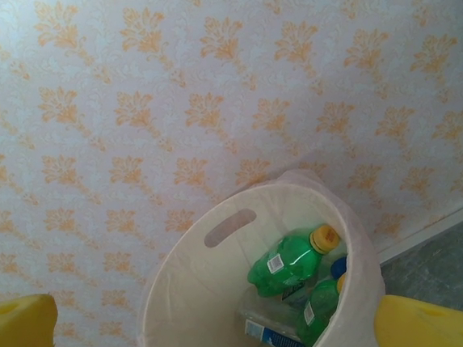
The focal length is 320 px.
The cream bin at (196,307) closer than 21 centimetres to the fingertips? Answer yes or no. -> no
